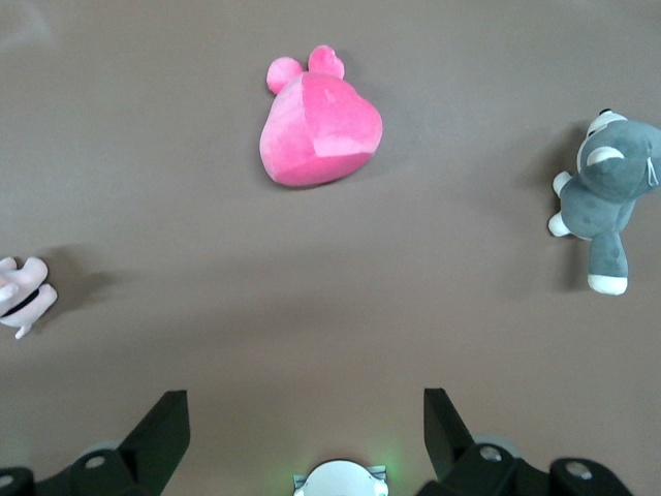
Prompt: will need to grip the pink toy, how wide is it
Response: 16.3 cm

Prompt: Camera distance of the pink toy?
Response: I'd estimate 54.6 cm.

